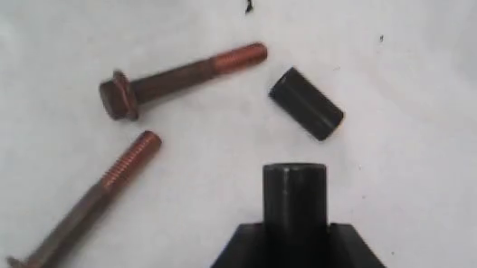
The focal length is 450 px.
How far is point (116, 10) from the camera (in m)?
0.207
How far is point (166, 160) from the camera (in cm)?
20.1
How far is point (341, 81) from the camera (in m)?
0.240
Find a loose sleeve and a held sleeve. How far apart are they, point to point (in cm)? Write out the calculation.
Loose sleeve: pixel (307, 103), depth ≈ 21.3 cm
Held sleeve: pixel (294, 213), depth ≈ 10.6 cm
Difference across the image ≈ 3.5 cm
Depth difference = 21.3 - 10.6 = 10.7 cm
Total distance = √(difference across the image² + depth difference²) = √(3.5² + 10.7²) = 11.3 cm
